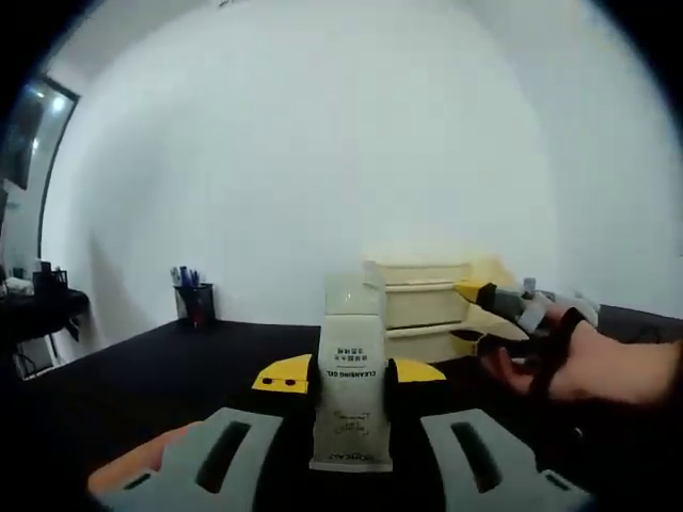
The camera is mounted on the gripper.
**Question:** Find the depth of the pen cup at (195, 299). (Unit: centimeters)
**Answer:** Close to 40.7 cm.

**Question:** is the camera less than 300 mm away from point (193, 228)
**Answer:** no

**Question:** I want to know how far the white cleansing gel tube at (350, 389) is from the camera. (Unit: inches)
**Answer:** 3.7 in from the camera.

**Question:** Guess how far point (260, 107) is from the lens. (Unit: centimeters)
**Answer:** Estimated at 48.1 cm.

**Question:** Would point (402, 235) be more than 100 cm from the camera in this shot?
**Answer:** no

